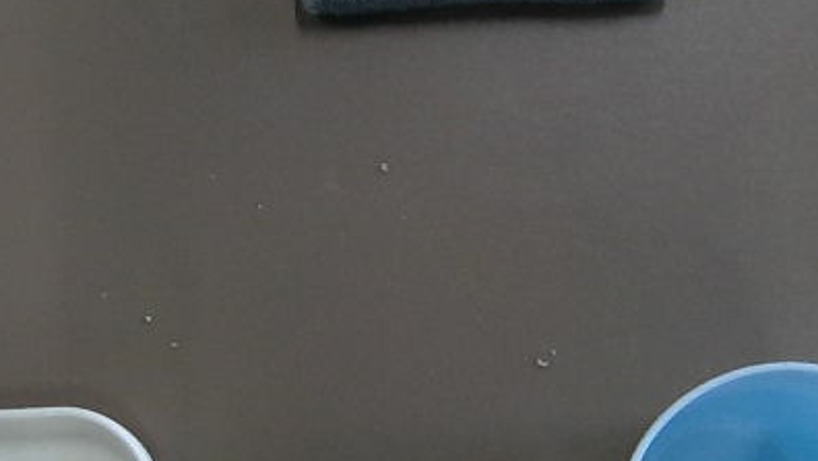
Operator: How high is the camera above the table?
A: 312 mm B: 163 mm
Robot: A
